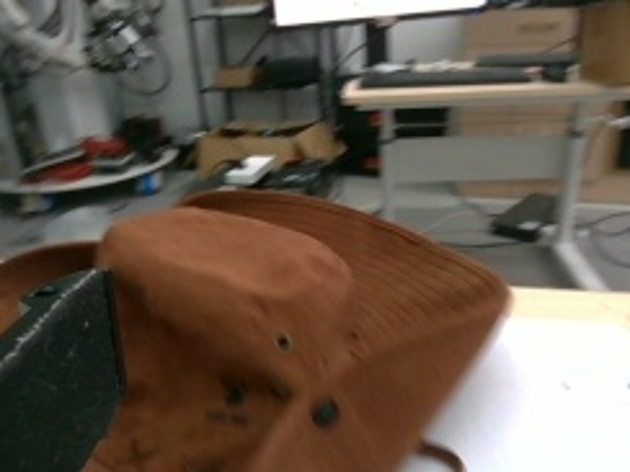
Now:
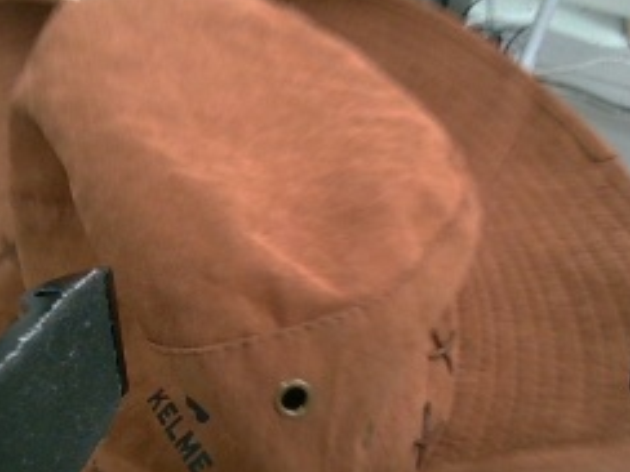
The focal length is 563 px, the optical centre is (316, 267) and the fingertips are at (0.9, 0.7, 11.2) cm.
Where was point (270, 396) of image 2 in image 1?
[272, 343]
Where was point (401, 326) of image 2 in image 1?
[322, 307]
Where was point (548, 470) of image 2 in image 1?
[409, 343]
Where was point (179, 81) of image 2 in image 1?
[176, 245]
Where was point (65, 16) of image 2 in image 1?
[118, 229]
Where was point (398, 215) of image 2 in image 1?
[305, 268]
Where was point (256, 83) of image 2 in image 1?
[213, 241]
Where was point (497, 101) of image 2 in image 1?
[350, 233]
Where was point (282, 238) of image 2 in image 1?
[254, 283]
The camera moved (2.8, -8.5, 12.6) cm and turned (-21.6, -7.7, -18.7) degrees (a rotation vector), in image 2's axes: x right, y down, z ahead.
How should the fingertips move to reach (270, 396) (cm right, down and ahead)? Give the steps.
In image 1: (272, 343)
Lens distortion: small
Corrected for the turn = (272, 343) rotated by (21.6, 7.7, 18.7) degrees = (360, 125)
Parallax in y = 125 - 396 = -271 px
Pixels from centre = 125 - 267 = -142 px
Depth = (focal length * move down - pixels from centre * move ahead) / parallax = (563 * (-8.5) - (-142) * 12.6) / (-271) = (-4785.5 - (-1789.2)) / (-271) = -2996.3 / (-271) = 11.1 cm
Right of the camera = (x - centre x) * depth / focal length = (270 - 316) * 11.1 / 563 = -0.9 cm
Down from the camera = (y - centre y) * depth / focal length = (396 - 267) * 11.1 / 563 = 2.5 cm
Offset = (right, down, depth) - fingertips = (-0.9, 2.5, 11.1) - (0.9, 0.7, 11.2) = (-1.8, 1.8, -0.1) cm
Between the fingers? maybe
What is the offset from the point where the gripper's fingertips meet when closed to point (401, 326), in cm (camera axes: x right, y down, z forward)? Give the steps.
In image 1: (322, 307)
Lens distortion: small
Corrected for the turn = (322, 307) rotated by (21.6, 7.7, 18.7) degrees = (422, 105)
Parallax in y = 105 - 326 = -221 px
Pixels from centre = 105 - 267 = -162 px
Depth = (focal length * move down - pixels from centre * move ahead) / parallax = (563 * (-8.5) - (-162) * 12.6) / (-221) = (-4785.5 - (-2041.2)) / (-221) = -2744.3 / (-221) = 12.4 cm
Right of the camera = (x - centre x) * depth / focal length = (401 - 316) * 12.4 / 563 = 1.9 cm
Down from the camera = (y - centre y) * depth / focal length = (326 - 267) * 12.4 / 563 = 1.3 cm
Offset = (right, down, depth) - fingertips = (1.9, 1.3, 12.4) - (0.9, 0.7, 11.2) = (1.0, 0.6, 1.2) cm
Between the fingers? maybe
